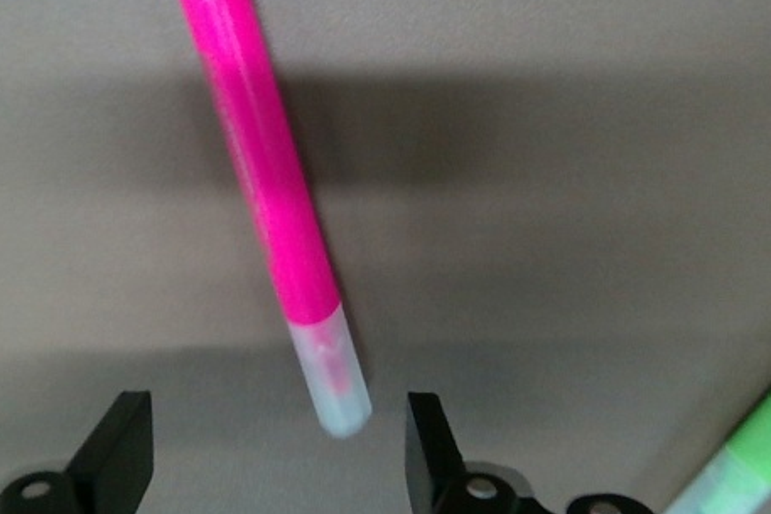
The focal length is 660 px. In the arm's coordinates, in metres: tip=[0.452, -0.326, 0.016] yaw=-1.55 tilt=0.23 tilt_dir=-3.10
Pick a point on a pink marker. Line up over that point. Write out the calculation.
Pink marker: at (264, 196)
Spot straight below the gripper: (281, 372)
Gap right in the image: about -0.002 m
Gap up in the image: about 0.056 m
Image right, in the arm's axes = (cos(yaw), sin(yaw)) = (cos(-1.55), sin(-1.55)) = (0.021, -1.000)
Image up, in the arm's axes = (-sin(yaw), cos(yaw)) = (1.000, 0.021)
Move = gap right * image right + gap up * image up = -0.002 * (0.021, -1.000) + 0.056 * (1.000, 0.021) = (0.056, 0.003) m
Goal = tip + move = (0.452, -0.326) + (0.056, 0.003) = (0.508, -0.323) m
Distance to move = sqrt(0.056^2 + 0.003^2) = 0.056 m
Lined up already (within 0.02 m)? 0.056 >= 0.02, so no
